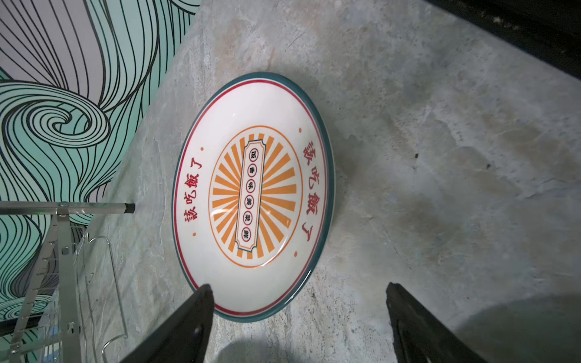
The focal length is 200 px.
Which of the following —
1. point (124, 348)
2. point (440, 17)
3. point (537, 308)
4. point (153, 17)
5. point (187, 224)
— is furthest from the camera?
point (153, 17)

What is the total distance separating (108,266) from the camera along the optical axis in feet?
1.239

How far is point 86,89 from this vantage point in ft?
1.143

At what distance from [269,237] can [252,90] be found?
0.421 ft

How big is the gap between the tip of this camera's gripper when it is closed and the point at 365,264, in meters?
0.062

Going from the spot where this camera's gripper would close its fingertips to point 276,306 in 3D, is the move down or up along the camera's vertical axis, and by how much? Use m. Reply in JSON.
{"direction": "down", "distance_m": 0.032}

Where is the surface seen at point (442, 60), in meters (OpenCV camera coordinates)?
(0.088, -0.069, 0.126)

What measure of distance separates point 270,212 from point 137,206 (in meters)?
0.294

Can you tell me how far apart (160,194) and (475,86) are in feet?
1.205

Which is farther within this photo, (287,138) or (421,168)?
(287,138)

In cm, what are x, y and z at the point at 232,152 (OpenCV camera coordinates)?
(-7.0, -2.7, 21.7)

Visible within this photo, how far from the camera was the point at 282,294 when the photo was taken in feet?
0.469

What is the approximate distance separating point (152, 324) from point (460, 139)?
38.2 cm

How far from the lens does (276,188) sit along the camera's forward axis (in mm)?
181

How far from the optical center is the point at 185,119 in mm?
292

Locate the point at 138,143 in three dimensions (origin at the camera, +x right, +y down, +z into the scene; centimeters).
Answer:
(-29.2, -5.9, 37.1)

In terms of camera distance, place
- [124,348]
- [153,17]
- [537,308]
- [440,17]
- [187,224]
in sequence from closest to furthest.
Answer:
[537,308]
[440,17]
[187,224]
[124,348]
[153,17]

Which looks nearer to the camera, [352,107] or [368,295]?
[368,295]

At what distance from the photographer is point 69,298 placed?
220 millimetres

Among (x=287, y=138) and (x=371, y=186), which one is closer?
(x=371, y=186)

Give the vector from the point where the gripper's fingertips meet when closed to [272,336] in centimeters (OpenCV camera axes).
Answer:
(-2.2, 7.3, 7.6)

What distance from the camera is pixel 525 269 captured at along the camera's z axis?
9.6cm

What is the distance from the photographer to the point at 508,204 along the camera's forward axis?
0.102 metres

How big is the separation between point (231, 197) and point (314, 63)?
0.475ft

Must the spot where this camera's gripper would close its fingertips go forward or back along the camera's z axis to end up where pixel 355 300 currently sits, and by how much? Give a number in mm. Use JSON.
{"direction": "forward", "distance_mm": 42}

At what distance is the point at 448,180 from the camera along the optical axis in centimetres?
11.7

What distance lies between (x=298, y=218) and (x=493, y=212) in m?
0.117
